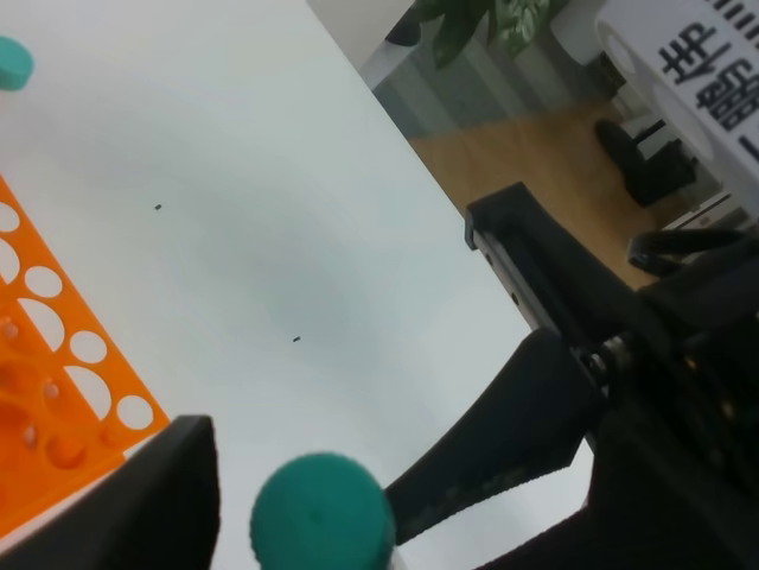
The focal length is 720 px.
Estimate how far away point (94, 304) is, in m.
0.396
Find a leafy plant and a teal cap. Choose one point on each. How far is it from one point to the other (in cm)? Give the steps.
Leafy plant: pixel (515, 20), depth ≈ 147.0 cm
Teal cap: pixel (17, 64), depth ≈ 29.1 cm
Difference in the image plane ≈ 61.3 cm
Depth difference = 147.0 − 29.1 = 117.9 cm
Total distance = √(difference in the image plane² + depth difference²) = √(61.3² + 117.9²) = 132.9 cm
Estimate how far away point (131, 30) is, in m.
0.544
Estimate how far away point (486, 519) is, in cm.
52.3
